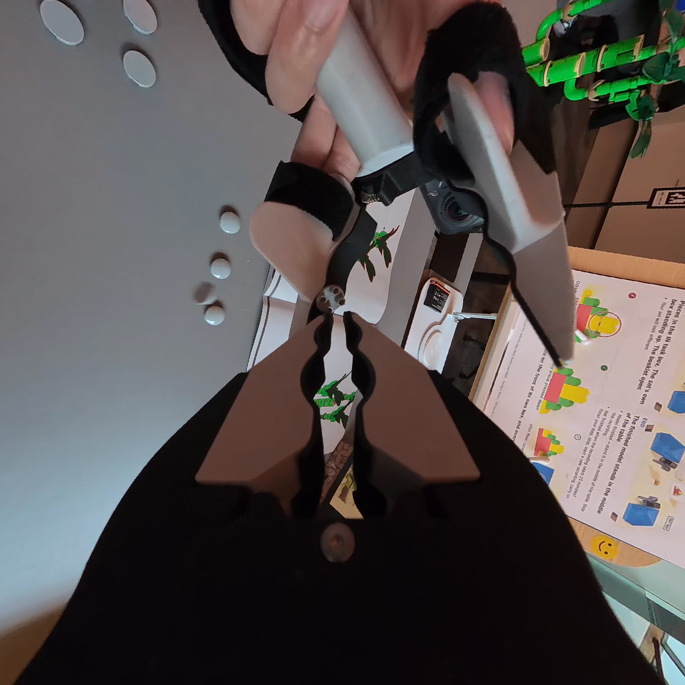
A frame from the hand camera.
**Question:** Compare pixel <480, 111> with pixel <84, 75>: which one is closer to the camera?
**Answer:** pixel <480, 111>

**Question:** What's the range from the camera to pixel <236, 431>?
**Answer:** 0.075 m

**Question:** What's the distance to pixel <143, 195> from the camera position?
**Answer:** 0.188 m

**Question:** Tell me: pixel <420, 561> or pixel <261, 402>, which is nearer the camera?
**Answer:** pixel <420, 561>

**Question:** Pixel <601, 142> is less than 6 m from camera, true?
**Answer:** yes

